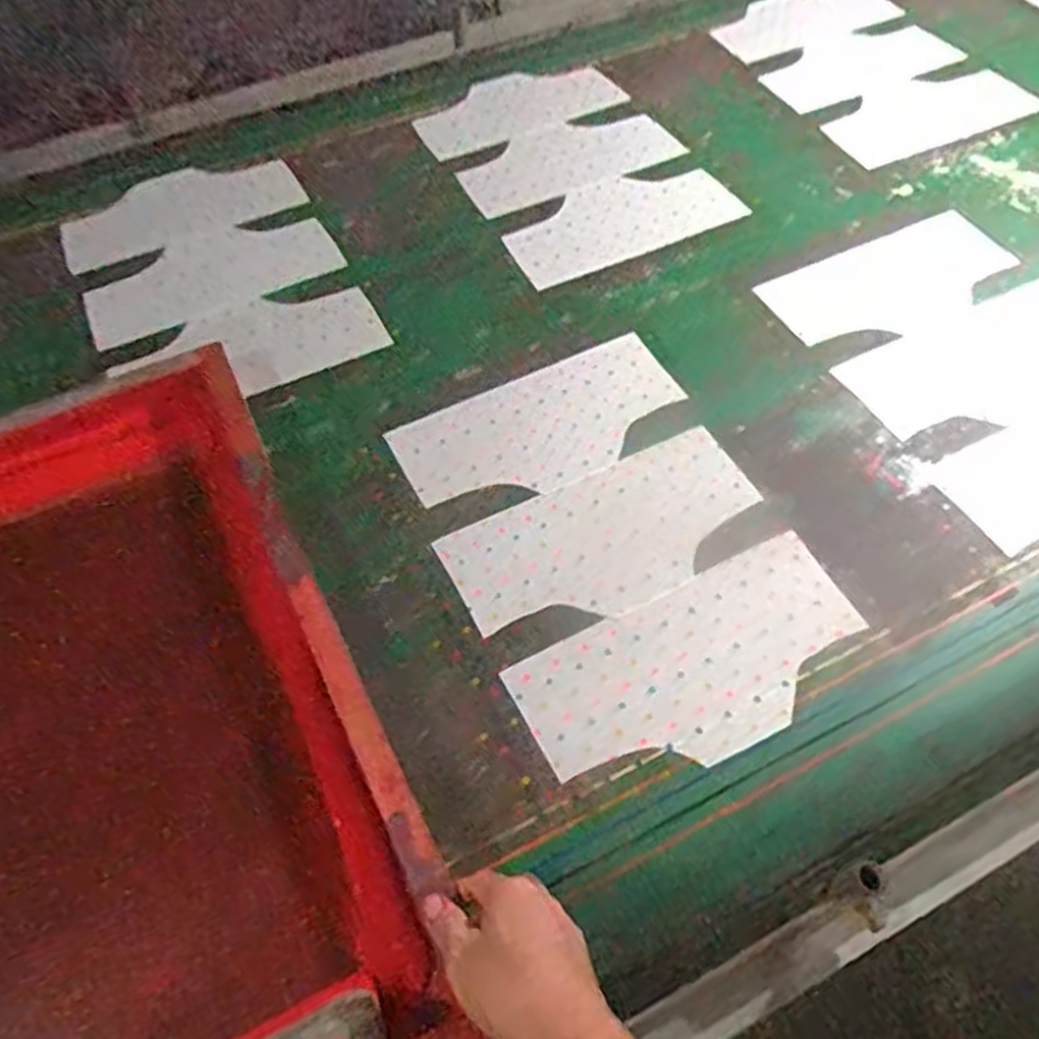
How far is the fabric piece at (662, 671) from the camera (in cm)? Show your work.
Edge pixels: (540, 751), (846, 599)
Physical span ≈ 29.3 cm
Span in the image = √((846 − 540)² + (751 − 599)²) = 342 px
Focal length ≈ 810 px
Depth = focal length × physical span ÷ span in the image = 810 × 29.3 ÷ 342 = 69.4 cm
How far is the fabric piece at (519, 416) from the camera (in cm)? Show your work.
Edge pixels: (409, 485), (672, 377)
Physical span ≈ 29.6 cm
Span in the image = √((672 − 409)² + (485 − 377)²) = 284 px
Depth = focal length × physical span ÷ span in the image = 810 × 29.6 ÷ 284 = 84.4 cm
